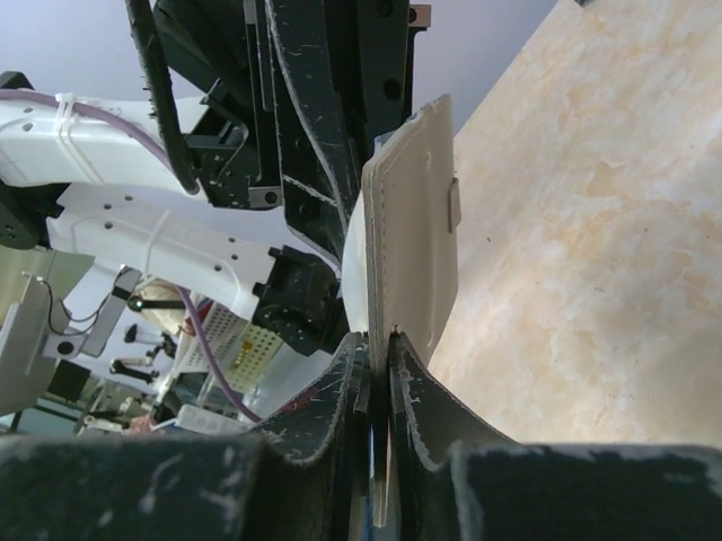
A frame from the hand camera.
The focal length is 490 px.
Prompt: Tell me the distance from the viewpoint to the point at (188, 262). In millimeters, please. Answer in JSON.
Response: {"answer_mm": 463}

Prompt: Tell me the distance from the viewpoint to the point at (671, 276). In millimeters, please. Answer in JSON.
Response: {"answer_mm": 253}

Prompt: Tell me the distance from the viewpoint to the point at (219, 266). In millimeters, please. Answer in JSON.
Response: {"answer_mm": 471}

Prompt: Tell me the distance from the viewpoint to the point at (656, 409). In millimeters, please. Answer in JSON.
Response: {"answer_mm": 227}

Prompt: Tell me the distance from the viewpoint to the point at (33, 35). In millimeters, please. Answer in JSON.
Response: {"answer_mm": 660}

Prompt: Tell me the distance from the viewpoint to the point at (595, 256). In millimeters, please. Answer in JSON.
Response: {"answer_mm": 314}

